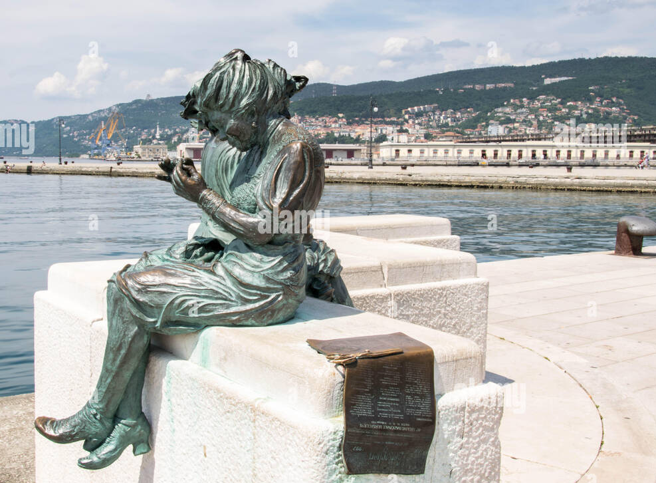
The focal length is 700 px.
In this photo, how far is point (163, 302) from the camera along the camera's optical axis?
285 cm

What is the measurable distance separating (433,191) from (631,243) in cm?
3789

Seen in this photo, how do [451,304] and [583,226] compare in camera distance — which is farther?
[583,226]

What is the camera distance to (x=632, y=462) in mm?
3809

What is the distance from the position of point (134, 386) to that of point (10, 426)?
9.72 ft

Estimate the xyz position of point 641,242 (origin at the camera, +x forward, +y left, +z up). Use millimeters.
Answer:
(12430, -5406, -20)

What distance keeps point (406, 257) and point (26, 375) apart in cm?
616

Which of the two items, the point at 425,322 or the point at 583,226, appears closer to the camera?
the point at 425,322

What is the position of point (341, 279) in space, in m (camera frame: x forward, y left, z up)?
(4.10, -0.08, -0.22)

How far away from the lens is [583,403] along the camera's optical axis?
482cm

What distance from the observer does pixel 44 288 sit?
14.8m

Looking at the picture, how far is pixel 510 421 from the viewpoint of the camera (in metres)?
4.46

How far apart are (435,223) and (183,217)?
2635cm

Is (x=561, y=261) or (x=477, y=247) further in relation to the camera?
(x=477, y=247)

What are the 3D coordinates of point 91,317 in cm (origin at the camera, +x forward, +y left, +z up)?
(341, 117, -37)

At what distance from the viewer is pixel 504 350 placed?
610 centimetres

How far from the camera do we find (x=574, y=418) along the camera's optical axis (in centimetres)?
455

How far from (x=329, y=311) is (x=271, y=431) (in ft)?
3.42

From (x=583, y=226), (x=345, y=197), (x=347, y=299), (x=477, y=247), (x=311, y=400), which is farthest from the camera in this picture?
(x=345, y=197)

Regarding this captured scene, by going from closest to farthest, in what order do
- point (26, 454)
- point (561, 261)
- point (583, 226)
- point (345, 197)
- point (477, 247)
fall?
point (26, 454), point (561, 261), point (477, 247), point (583, 226), point (345, 197)

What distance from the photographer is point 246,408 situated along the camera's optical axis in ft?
8.08

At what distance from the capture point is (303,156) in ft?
9.96

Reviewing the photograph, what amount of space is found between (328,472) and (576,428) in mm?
2655
